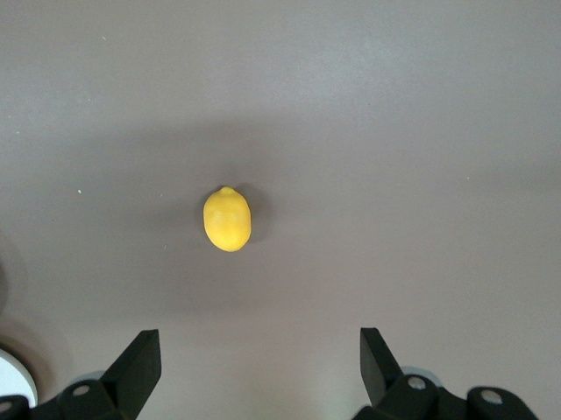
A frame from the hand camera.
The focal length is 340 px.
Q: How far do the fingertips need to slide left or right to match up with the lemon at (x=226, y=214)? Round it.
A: 6 cm left
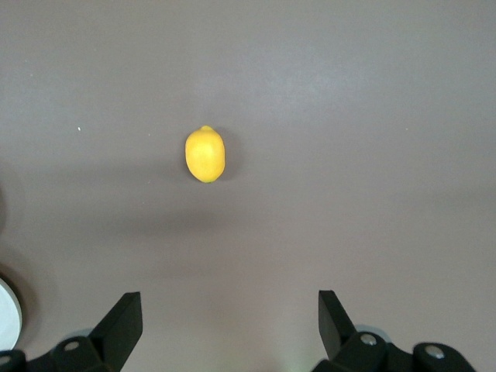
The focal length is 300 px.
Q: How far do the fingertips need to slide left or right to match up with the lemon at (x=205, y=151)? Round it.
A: 5 cm left
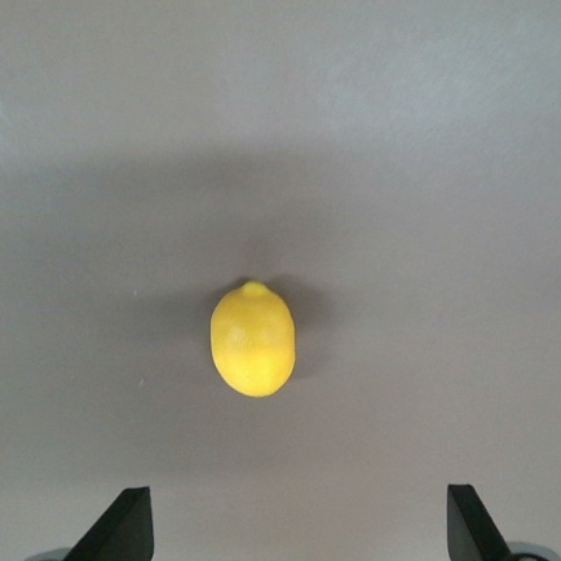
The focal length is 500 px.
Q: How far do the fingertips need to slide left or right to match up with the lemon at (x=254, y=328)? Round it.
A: 4 cm left
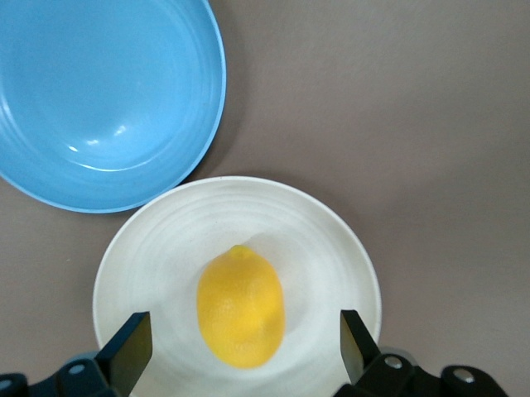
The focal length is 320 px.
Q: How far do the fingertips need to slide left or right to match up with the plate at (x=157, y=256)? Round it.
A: 7 cm left
